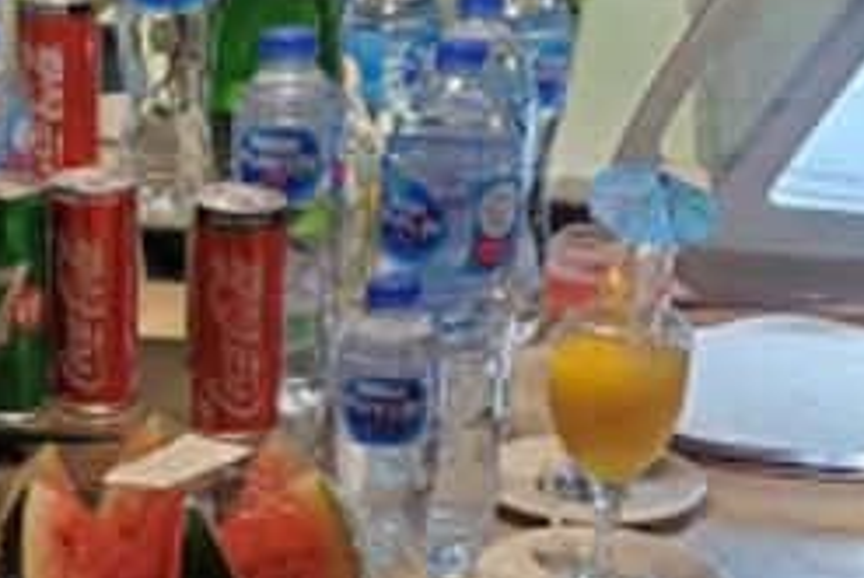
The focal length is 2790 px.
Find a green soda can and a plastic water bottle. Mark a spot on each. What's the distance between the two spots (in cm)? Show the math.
Green soda can: at (5, 292), depth ≈ 149.8 cm
Plastic water bottle: at (456, 271), depth ≈ 154.5 cm
Offset in the image plane ≈ 24.8 cm
Depth offset = 154.5 - 149.8 = 4.7 cm
Straight-line distance = √(offset in the image plane² + depth offset²) = √(24.8² + 4.7²) = 25.2 cm
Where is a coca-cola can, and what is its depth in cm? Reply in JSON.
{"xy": [236, 306], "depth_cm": 146.8}
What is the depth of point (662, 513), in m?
1.541
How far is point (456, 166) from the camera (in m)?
1.519
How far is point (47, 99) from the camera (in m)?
1.644
